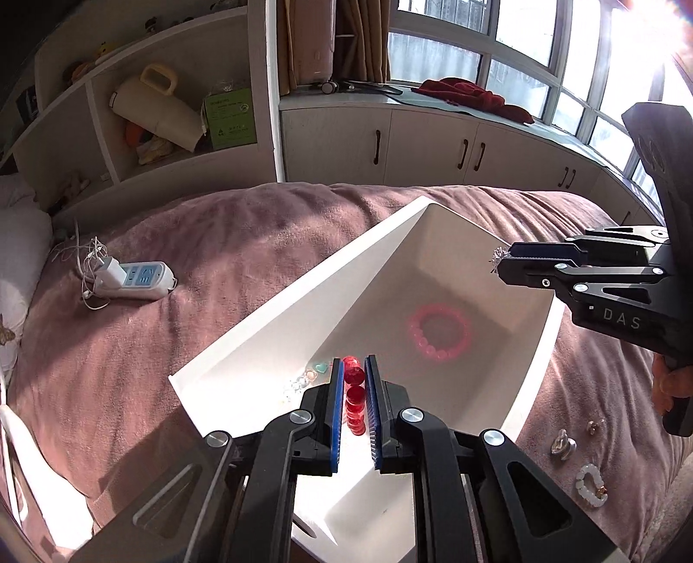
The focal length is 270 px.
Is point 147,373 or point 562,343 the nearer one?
point 147,373

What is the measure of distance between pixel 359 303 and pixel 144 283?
301mm

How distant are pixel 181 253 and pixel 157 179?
25.5 centimetres

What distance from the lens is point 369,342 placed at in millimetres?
272

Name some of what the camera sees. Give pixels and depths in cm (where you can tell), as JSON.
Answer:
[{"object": "open white box", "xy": [260, 329], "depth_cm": 16.7}, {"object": "white bead ring", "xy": [591, 485]}, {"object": "red bead bracelet", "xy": [354, 392]}, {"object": "pink bracelet", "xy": [440, 331]}]

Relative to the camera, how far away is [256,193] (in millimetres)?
418

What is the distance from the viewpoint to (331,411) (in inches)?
3.18

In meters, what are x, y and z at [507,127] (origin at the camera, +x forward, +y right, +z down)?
(0.759, 0.633, -0.687)

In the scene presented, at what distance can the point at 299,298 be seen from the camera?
0.182 m

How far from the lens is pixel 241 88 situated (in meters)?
0.339

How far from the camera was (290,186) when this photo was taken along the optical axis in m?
0.447

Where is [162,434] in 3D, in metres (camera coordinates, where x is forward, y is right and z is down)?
(0.194, -0.189, 0.137)

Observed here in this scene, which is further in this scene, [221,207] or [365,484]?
[221,207]

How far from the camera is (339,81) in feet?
2.732

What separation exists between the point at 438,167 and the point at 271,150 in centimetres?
69.7

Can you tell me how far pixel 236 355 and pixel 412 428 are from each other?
0.129 metres

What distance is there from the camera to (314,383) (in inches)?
9.56

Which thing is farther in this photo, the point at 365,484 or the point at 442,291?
the point at 442,291
